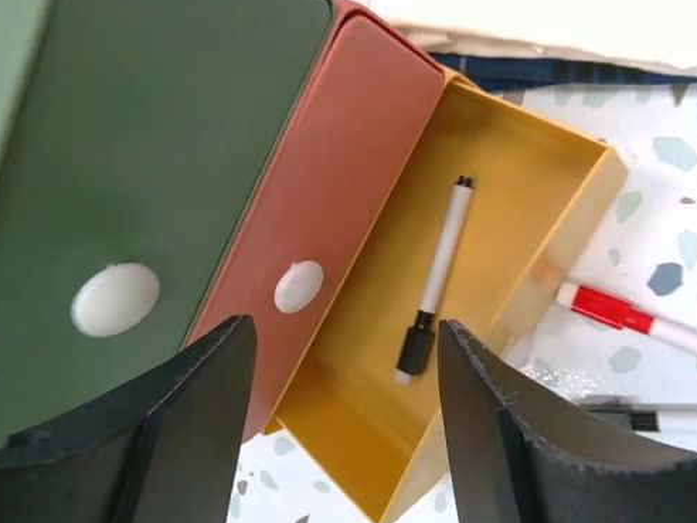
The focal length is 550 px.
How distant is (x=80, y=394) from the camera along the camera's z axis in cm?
16.0

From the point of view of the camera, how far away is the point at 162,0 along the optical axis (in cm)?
11.2

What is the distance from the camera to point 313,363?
332 millimetres

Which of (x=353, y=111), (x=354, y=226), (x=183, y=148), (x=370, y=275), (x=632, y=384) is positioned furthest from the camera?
(x=370, y=275)

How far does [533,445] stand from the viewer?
6.7 centimetres

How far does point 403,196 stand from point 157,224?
0.177 metres

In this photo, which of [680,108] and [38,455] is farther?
[680,108]

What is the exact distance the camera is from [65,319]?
0.461 ft

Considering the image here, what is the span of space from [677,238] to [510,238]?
0.073 metres

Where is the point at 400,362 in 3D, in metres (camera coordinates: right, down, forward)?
(0.027, 0.052, 0.290)

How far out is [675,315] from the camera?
233mm

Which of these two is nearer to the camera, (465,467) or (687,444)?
(465,467)

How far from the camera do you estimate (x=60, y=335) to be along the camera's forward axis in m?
0.142

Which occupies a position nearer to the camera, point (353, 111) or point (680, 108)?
point (353, 111)

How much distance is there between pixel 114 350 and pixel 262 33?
0.096m

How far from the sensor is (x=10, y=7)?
0.354 feet

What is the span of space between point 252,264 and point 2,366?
0.074 meters

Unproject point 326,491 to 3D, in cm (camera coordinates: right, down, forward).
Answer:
(-1.3, 13.8, 33.8)

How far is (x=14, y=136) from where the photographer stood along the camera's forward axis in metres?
0.108

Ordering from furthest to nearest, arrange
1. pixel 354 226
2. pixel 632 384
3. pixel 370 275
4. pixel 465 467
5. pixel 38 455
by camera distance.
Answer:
pixel 370 275 → pixel 632 384 → pixel 354 226 → pixel 465 467 → pixel 38 455

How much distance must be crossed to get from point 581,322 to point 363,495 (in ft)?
0.418

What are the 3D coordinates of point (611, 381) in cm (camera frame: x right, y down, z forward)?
(12.0, 5.5, 24.8)
